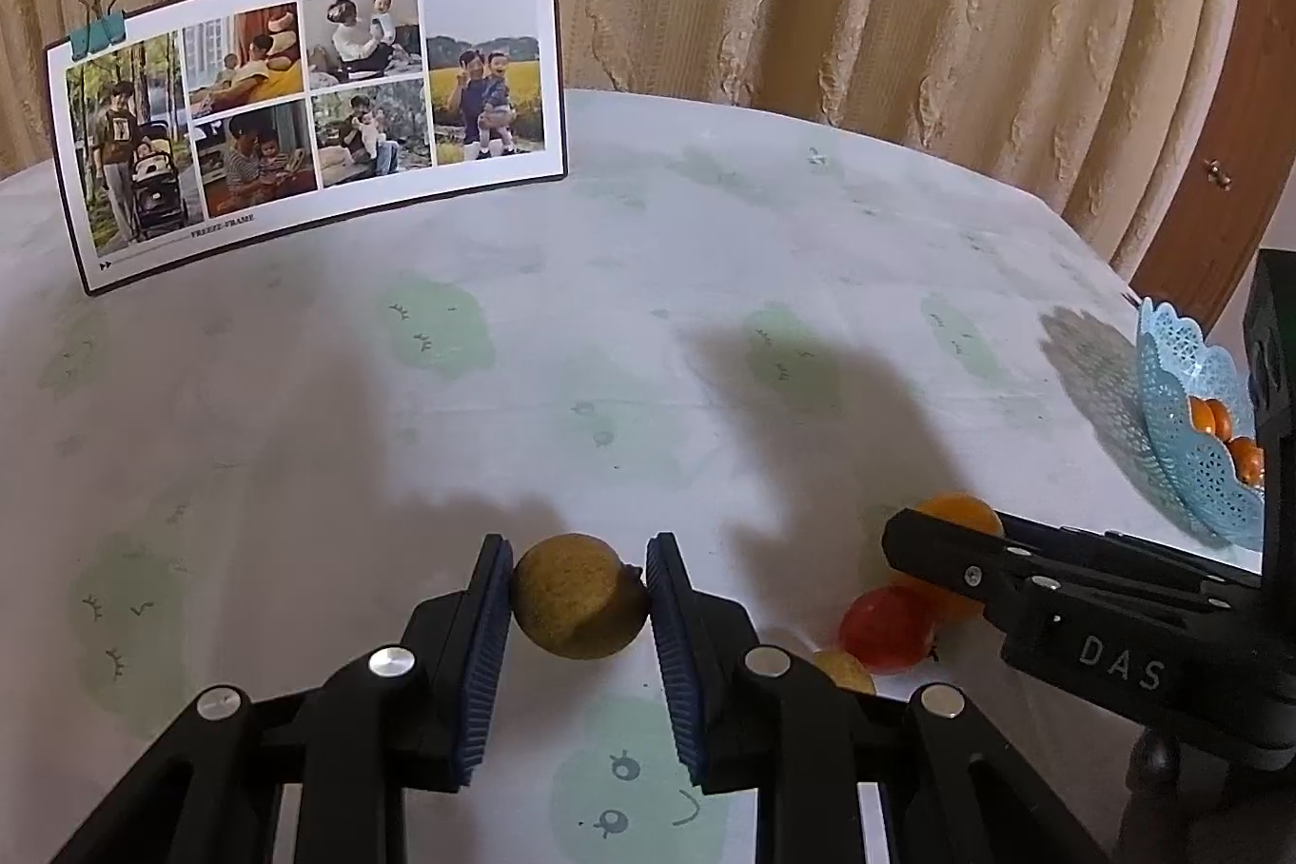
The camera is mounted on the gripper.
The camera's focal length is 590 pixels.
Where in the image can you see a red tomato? column 888, row 627
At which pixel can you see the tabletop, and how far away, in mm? column 490, row 392, 213 millimeters
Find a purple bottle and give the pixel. No purple bottle in view
